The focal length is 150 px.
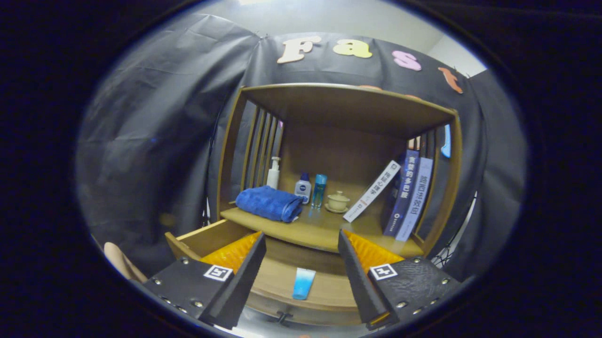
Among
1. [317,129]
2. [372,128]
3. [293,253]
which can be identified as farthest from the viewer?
[317,129]

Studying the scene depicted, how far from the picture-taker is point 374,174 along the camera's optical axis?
1.895 feet

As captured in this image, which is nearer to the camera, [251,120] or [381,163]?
[381,163]

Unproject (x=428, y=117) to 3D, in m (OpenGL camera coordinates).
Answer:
(0.318, 0.170, -0.270)

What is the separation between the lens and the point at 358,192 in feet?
1.959

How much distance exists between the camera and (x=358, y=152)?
0.591 metres

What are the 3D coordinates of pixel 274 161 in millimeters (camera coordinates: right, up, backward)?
(-115, 61, -575)

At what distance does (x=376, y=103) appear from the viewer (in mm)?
304

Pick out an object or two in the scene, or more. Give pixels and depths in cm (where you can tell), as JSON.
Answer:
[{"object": "saucer", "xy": [338, 210], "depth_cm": 51.6}, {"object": "blue tube", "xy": [304, 283], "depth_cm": 26.6}, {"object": "wooden top board", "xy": [348, 106], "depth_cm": 36.2}, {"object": "white pump bottle", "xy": [273, 173], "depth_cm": 57.9}, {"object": "clear blue bottle", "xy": [319, 190]}, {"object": "folded blue towel", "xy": [269, 202], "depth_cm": 38.7}]

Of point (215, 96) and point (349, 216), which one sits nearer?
point (349, 216)

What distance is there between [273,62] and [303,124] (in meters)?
0.633

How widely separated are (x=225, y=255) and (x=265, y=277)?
28.2cm

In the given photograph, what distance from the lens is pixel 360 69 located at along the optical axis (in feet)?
1.987

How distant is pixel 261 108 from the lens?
0.456m

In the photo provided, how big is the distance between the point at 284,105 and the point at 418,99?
0.377 meters

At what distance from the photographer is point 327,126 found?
60.1 centimetres

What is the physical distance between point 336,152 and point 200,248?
598 millimetres

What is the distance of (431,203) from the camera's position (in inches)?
21.08
